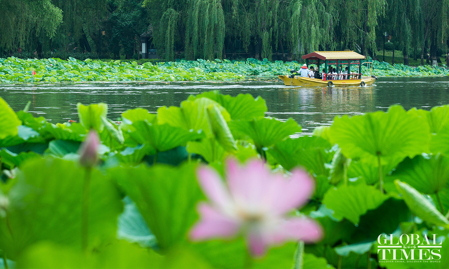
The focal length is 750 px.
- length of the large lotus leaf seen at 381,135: 0.43m.
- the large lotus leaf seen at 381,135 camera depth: 3.25m.
